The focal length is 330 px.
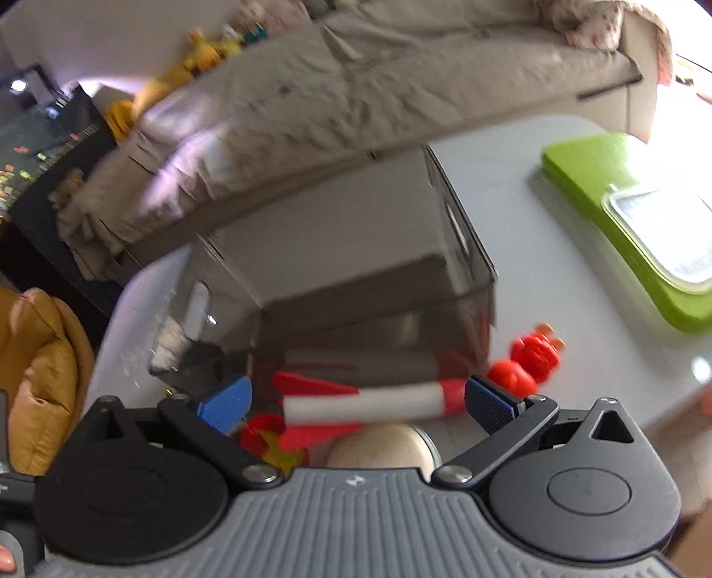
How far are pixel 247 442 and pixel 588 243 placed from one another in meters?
0.451

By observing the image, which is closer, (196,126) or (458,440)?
(458,440)

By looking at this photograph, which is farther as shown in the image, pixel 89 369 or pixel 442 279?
pixel 89 369

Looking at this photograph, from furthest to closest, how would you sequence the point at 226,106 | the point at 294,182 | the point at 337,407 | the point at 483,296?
the point at 226,106 > the point at 294,182 > the point at 337,407 > the point at 483,296

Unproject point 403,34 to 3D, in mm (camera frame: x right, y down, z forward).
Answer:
(209, -1217, 1126)

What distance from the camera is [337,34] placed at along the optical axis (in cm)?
113.1

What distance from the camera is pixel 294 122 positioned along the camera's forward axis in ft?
3.065

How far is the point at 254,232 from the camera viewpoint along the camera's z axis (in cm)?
40.9

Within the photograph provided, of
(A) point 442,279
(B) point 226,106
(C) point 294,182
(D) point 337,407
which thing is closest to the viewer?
(D) point 337,407

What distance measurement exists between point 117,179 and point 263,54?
2.936 feet

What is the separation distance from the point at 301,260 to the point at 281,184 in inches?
28.10

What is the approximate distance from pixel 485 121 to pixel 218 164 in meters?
0.903

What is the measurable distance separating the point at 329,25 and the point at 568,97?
1052 millimetres

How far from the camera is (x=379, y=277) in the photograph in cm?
43.7

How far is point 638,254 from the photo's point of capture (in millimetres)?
264

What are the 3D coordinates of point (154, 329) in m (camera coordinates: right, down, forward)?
(-0.406, 0.054, 0.573)

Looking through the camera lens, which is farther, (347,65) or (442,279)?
(347,65)

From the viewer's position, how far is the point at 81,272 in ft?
3.739

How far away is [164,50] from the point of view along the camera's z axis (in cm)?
115.3

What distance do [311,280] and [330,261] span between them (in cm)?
4.2

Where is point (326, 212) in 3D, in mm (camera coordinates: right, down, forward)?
(-37, -110, 392)

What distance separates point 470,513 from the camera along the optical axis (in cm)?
4.6

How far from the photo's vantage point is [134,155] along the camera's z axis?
4.164 ft
